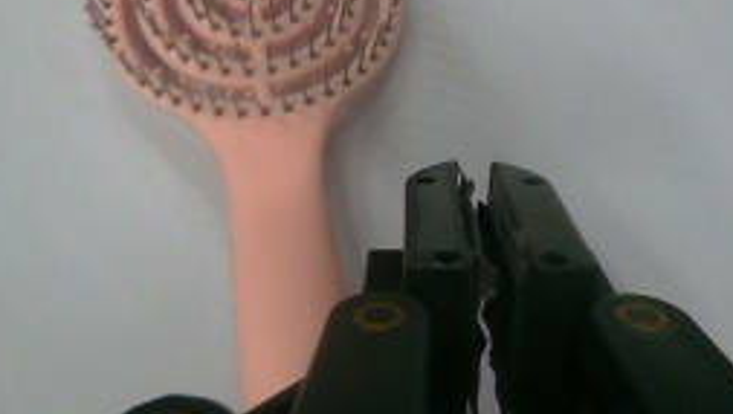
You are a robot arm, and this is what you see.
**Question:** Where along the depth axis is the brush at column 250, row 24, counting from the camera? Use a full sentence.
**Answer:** The camera is separated from the brush at column 250, row 24 by 0.142 m.

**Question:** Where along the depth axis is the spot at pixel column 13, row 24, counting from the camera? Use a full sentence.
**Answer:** The camera is separated from the spot at pixel column 13, row 24 by 0.153 m.

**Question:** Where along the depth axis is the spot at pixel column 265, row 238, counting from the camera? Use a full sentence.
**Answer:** The camera is separated from the spot at pixel column 265, row 238 by 0.129 m.

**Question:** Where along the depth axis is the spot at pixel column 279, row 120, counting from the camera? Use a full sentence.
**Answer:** The camera is separated from the spot at pixel column 279, row 120 by 0.135 m.

